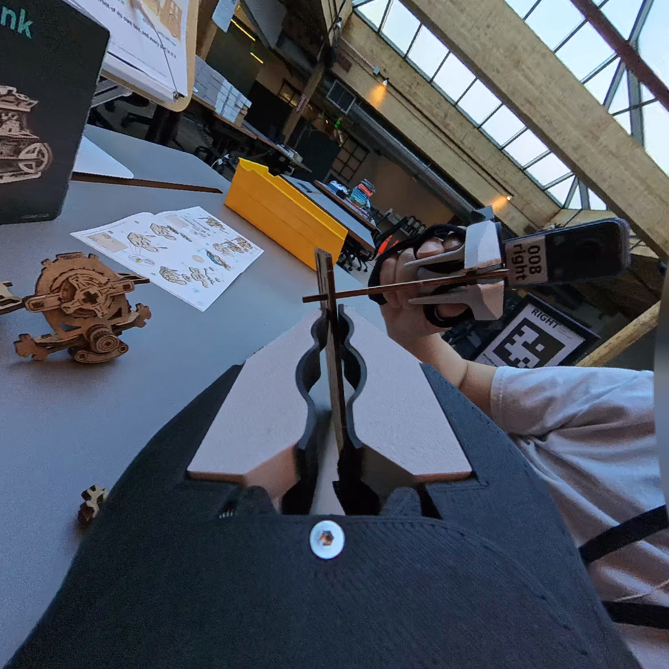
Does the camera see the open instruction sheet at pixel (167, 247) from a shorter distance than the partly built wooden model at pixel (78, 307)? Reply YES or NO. NO
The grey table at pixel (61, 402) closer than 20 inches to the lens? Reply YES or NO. YES
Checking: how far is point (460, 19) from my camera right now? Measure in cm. Approximately 329.8 centimeters.
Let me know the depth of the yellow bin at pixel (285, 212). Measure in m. The camera is 0.657 meters from the yellow bin at pixel (285, 212).
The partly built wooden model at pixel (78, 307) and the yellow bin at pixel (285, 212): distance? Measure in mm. Best guess: 545 millimeters.
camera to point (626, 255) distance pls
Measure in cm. The depth is 21.4 centimeters.
